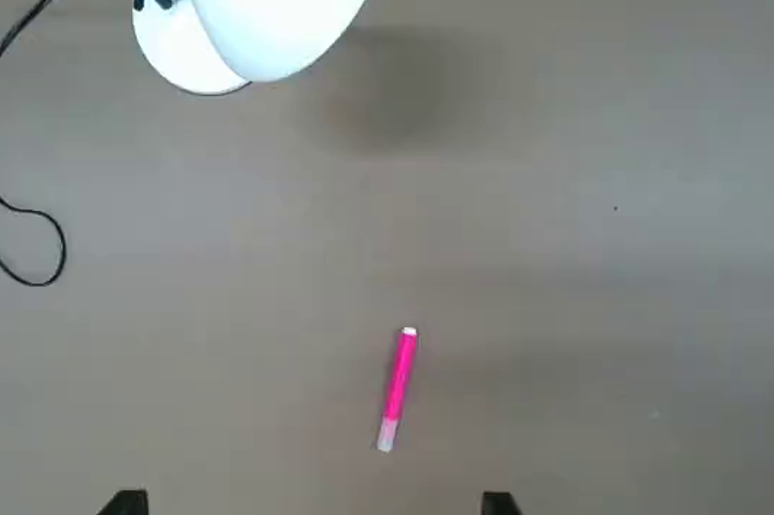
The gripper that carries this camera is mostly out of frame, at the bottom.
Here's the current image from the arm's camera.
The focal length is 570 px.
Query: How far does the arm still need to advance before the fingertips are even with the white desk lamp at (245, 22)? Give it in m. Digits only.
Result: 0.149
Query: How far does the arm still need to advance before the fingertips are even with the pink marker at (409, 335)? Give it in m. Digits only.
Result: 0.422
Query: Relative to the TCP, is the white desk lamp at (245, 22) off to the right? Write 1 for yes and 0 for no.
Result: 0
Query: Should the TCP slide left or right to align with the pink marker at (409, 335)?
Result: right
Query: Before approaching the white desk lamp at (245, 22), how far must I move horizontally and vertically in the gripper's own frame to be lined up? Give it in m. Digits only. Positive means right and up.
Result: (-0.046, 0.182)
